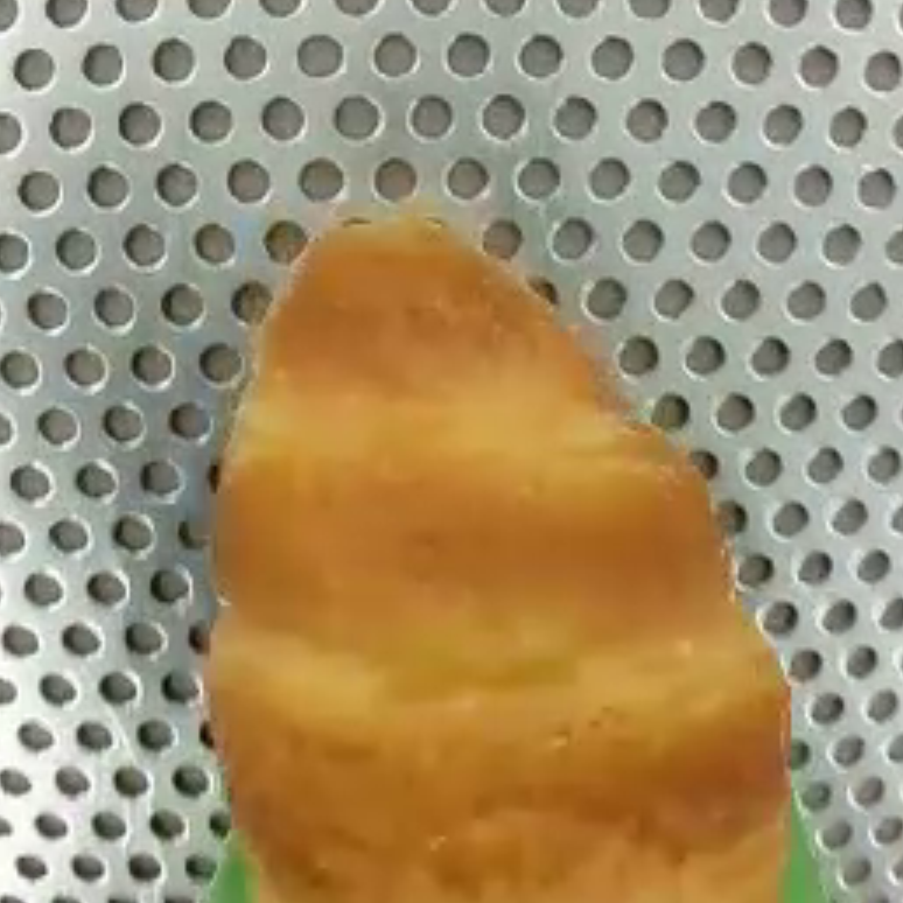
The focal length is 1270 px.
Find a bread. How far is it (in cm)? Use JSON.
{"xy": [498, 701], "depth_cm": 9.9}
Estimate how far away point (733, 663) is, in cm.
10.7
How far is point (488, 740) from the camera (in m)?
0.098
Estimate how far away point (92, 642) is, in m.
0.154
